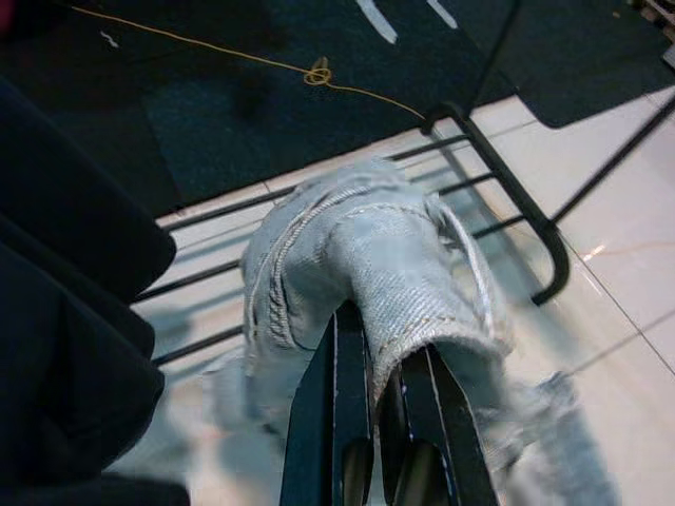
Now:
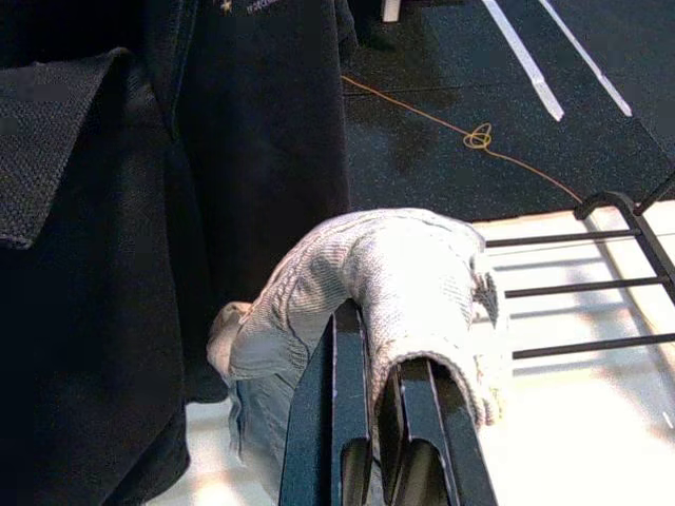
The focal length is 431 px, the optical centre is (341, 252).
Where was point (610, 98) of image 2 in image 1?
[435, 13]
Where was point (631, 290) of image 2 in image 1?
[476, 187]
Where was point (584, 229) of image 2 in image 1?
[430, 141]
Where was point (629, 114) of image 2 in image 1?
[454, 26]
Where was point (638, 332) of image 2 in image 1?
[488, 223]
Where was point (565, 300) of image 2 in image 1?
hidden
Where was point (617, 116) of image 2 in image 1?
[444, 30]
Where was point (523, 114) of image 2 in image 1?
[358, 42]
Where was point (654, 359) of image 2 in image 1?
[503, 245]
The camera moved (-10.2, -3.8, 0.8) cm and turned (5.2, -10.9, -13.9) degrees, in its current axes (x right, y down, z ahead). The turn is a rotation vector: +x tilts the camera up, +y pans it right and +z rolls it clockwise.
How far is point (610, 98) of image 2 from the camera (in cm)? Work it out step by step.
In image 1: (435, 13)
Lens distortion: small
Corrected for the turn = (435, 13) rotated by (-5.2, 10.9, 13.9) degrees = (572, 86)
Shift in x = 572 - 610 = -38 px
Pixels from centre = 572 - 341 = 231 px
Depth = (focal length * move right - pixels from centre * move ahead) / shift = (431 * (-10.2) - 231 * 0.8) / (-38) = (-4396.2 - 184.8) / (-38) = -4581 / (-38) = 120.6 cm
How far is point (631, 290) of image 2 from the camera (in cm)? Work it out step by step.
In image 1: (476, 187)
Lens distortion: small
Corrected for the turn = (476, 187) rotated by (-5.2, 10.9, 13.9) degrees = (579, 270)
Shift in x = 579 - 631 = -52 px
Pixels from centre = 579 - 341 = 238 px
Depth = (focal length * move right - pixels from centre * move ahead) / shift = (431 * (-10.2) - 238 * 0.8) / (-52) = (-4396.2 - 190.4) / (-52) = -4586.6 / (-52) = 88.2 cm
